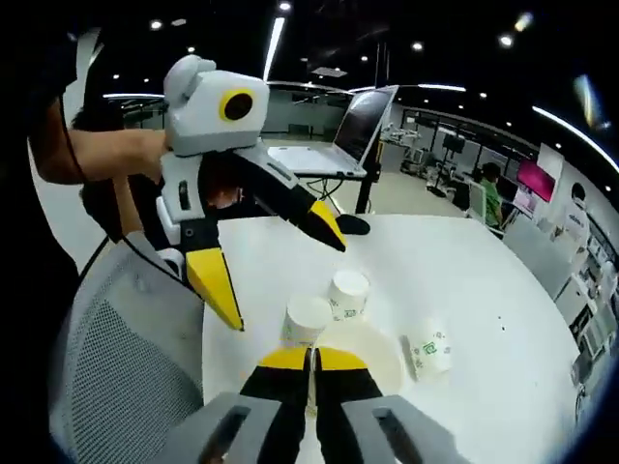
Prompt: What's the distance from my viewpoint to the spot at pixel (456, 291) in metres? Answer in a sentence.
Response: The spot at pixel (456, 291) sits about 0.388 meters away.

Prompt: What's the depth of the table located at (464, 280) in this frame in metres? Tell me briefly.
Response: Estimated at 0.423 meters.

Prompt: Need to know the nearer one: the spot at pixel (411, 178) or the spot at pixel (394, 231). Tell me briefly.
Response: The spot at pixel (394, 231), I think.

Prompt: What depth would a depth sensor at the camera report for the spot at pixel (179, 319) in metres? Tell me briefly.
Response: Depth: 0.243 meters.

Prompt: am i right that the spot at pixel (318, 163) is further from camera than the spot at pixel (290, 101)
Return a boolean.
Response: False

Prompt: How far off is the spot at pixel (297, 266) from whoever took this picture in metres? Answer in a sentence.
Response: Its depth is about 0.407 meters.

